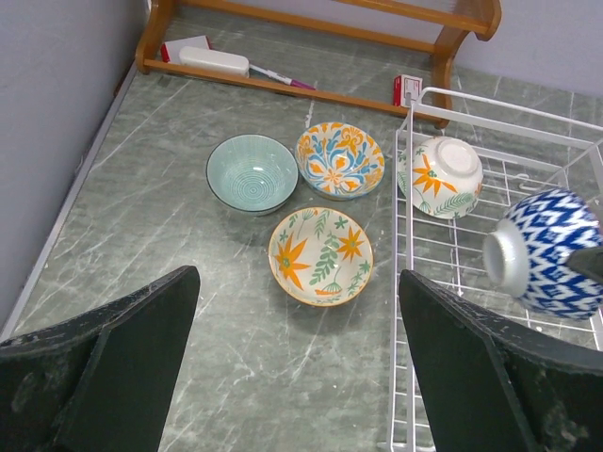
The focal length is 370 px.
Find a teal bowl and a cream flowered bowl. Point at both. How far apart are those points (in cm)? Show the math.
Teal bowl: at (252, 173), depth ≈ 48.0 cm
Cream flowered bowl: at (320, 256), depth ≈ 46.7 cm
Difference across the image ≈ 13.9 cm
Depth difference = 48.0 - 46.7 = 1.3 cm
Straight-line distance = sqrt(difference across the image^2 + depth difference^2) = sqrt(13.9^2 + 1.3^2) = 14.0 cm
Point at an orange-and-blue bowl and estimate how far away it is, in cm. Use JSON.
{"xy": [340, 158], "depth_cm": 53.5}
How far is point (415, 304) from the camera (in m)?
0.12
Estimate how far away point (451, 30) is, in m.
0.59
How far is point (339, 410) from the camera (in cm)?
40.2
